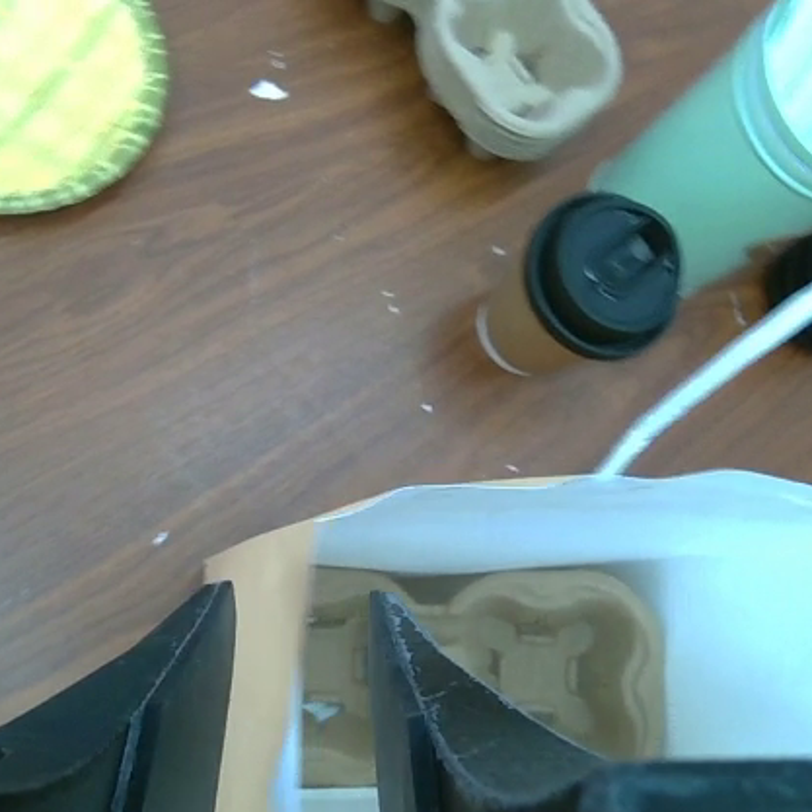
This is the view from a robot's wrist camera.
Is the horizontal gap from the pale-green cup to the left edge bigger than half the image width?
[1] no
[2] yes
2
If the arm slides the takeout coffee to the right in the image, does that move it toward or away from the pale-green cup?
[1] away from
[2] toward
2
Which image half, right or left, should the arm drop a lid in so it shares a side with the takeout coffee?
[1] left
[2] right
2
